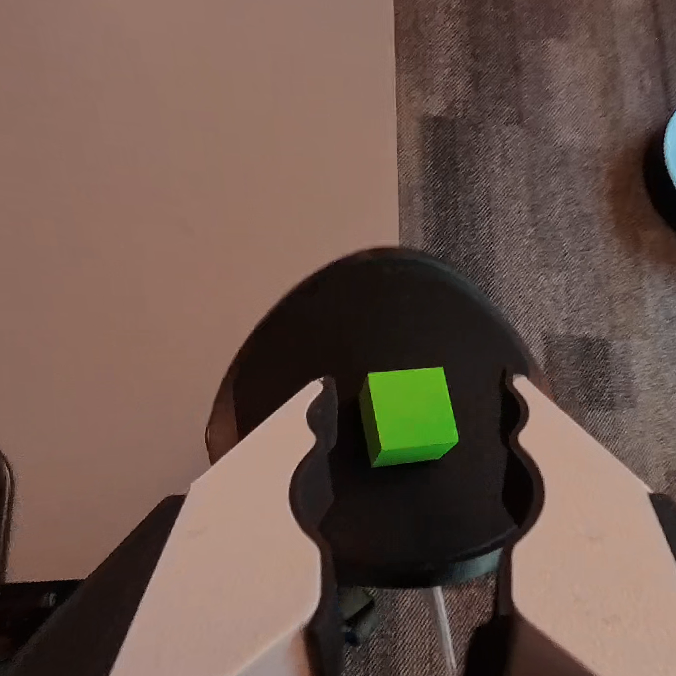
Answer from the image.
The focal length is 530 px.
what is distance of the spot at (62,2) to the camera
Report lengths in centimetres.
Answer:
34.0 centimetres
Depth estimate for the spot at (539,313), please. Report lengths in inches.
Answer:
43.2 inches
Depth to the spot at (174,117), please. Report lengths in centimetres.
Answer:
32.0 centimetres
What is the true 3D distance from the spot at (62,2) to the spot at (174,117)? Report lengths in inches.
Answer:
3.3 inches
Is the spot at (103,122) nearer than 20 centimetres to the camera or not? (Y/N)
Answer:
N
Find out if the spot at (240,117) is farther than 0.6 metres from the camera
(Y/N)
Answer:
N
